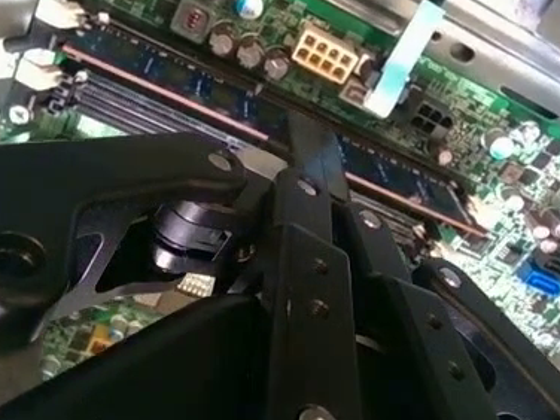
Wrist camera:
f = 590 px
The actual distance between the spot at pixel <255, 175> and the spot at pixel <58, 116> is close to 10.1 centimetres.
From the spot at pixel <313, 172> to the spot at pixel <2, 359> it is 8.2 centimetres.
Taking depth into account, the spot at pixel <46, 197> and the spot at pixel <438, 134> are 14.1 centimetres apart.
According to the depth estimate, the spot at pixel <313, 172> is 13.6 centimetres from the camera.
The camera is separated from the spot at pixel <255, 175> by 12.5 centimetres.
